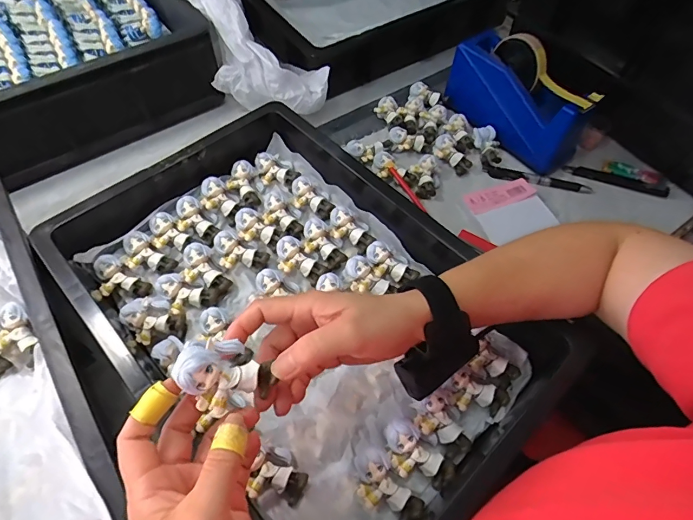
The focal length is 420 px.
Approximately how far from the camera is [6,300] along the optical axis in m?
0.411

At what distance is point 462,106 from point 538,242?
318 millimetres

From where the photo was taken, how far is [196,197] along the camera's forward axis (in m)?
0.496

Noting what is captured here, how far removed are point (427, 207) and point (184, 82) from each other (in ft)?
1.231

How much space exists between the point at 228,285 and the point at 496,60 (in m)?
0.412

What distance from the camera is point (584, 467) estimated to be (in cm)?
24.4

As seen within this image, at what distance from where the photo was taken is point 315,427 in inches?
14.67

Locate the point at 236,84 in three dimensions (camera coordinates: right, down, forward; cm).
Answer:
(-15.2, -24.3, 58.1)

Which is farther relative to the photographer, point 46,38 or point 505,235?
point 46,38

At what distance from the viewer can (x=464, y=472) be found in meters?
0.348

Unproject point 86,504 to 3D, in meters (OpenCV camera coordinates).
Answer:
(-0.171, 0.160, 0.276)

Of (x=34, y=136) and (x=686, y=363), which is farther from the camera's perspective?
(x=34, y=136)

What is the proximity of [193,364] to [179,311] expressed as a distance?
0.628 ft

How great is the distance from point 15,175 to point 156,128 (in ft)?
0.603

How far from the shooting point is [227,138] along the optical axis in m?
0.531

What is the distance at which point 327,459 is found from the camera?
14.38 inches

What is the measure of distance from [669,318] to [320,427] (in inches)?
10.84

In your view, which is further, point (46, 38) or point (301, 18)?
point (301, 18)

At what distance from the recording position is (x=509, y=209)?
1.655 ft

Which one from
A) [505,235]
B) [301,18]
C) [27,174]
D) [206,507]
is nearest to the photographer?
[206,507]

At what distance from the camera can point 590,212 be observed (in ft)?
1.687

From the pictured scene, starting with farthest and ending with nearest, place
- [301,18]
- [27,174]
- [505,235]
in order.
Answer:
[301,18], [27,174], [505,235]

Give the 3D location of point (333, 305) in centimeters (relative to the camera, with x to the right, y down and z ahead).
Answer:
(-0.9, 3.1, 28.5)
